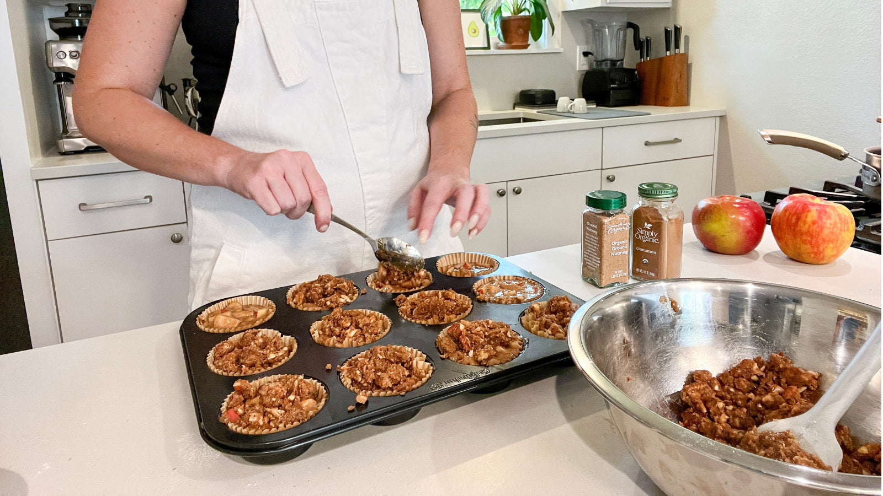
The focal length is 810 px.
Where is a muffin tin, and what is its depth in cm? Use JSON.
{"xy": [335, 356], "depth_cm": 66.4}
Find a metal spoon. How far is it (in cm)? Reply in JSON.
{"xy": [387, 248], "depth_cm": 82.5}
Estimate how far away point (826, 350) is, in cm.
60.0
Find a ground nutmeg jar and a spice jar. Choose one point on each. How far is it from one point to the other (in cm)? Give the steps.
Ground nutmeg jar: pixel (656, 233), depth ~ 79.2 cm
Spice jar: pixel (606, 239), depth ~ 78.7 cm
Difference in the image plane ~ 5.1 cm
Depth difference = 79.2 - 78.7 = 0.5 cm
Total distance = sqrt(difference in the image plane**2 + depth difference**2) = sqrt(5.1**2 + 0.5**2) = 5.1 cm
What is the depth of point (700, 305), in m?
0.634
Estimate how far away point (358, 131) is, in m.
0.881
